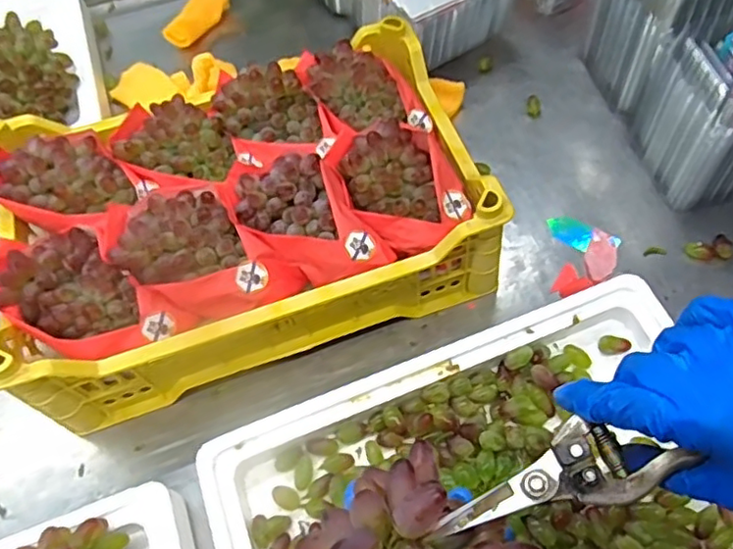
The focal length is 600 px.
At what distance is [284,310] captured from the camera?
52.4 centimetres

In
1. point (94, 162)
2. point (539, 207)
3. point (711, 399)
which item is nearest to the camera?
point (711, 399)

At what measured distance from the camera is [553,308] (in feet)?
1.85

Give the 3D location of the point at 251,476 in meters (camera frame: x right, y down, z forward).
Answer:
(-0.101, 0.182, 0.545)

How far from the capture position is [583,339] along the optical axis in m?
0.58

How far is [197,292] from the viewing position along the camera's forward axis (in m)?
0.55

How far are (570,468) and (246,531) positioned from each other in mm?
333

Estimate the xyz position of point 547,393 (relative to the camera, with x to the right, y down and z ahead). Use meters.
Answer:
(0.166, 0.110, 0.532)

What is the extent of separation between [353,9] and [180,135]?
33.4cm

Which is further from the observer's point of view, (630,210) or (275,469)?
(630,210)

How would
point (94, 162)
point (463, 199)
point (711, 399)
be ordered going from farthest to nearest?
point (94, 162) > point (463, 199) > point (711, 399)

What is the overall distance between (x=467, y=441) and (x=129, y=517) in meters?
0.29

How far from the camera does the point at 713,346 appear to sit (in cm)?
22.8

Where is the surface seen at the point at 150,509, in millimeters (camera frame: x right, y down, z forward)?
(-176, 195, 511)

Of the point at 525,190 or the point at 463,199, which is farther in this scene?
the point at 525,190

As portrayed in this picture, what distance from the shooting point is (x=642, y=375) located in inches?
9.46

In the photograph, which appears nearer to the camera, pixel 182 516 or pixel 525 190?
pixel 182 516

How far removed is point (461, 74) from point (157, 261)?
0.49 metres

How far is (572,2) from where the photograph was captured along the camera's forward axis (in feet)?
2.70

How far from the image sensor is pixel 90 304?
20.84 inches

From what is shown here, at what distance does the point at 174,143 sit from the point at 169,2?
1.463 feet

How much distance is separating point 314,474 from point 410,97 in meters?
0.39

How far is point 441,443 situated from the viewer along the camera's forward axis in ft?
1.73
